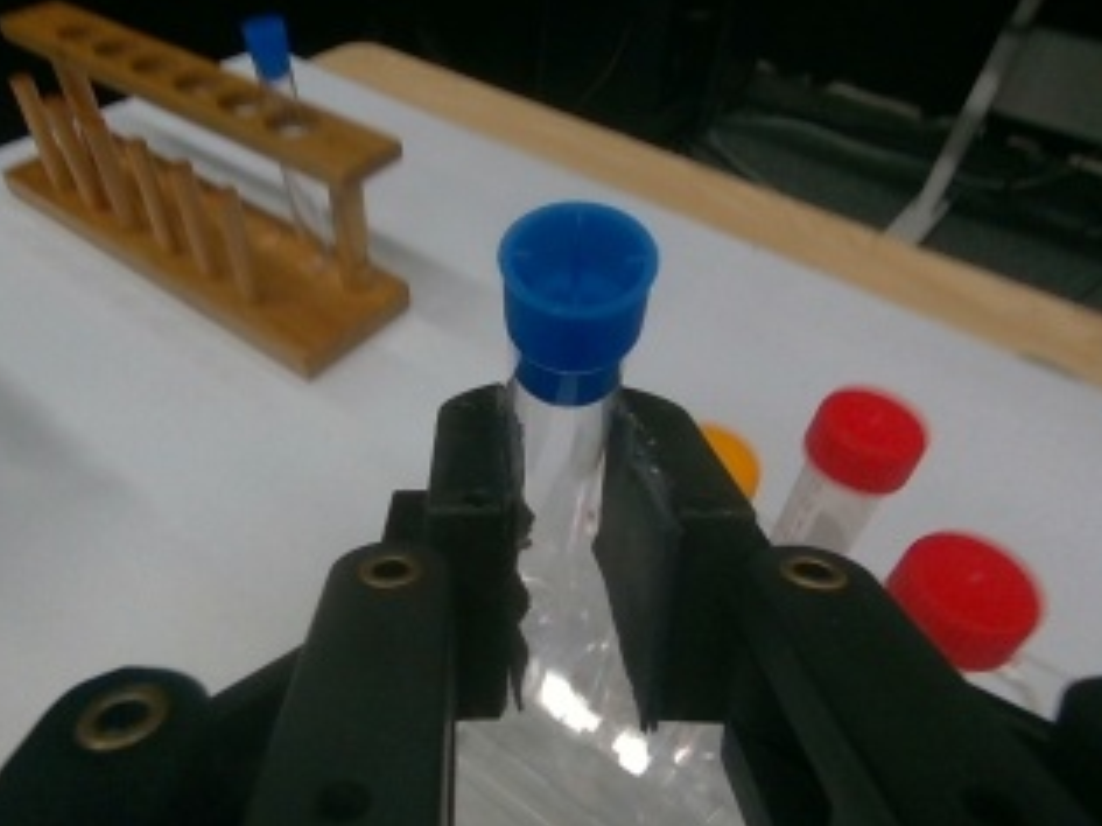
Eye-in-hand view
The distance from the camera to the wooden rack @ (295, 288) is 350 mm.
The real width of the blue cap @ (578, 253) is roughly 11 mm.
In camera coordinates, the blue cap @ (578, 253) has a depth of 65 mm.
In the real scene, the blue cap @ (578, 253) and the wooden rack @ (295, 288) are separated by 303 mm, point to point.
